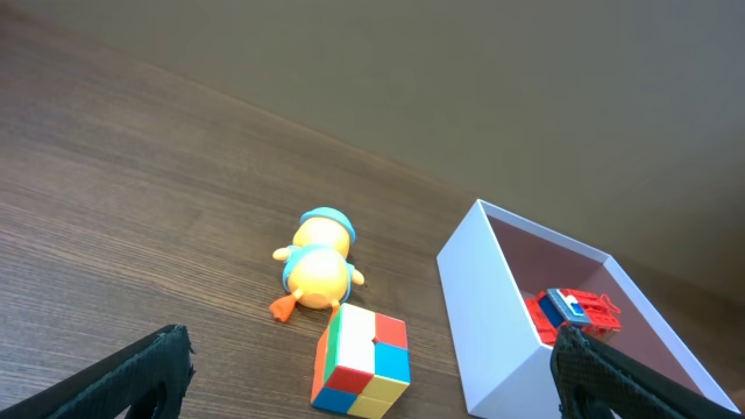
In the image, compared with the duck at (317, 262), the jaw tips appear lower.
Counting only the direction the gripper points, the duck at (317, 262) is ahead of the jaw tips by 0.176 meters.
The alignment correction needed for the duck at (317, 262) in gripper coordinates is 0.044 meters to the left and 0.094 meters down.
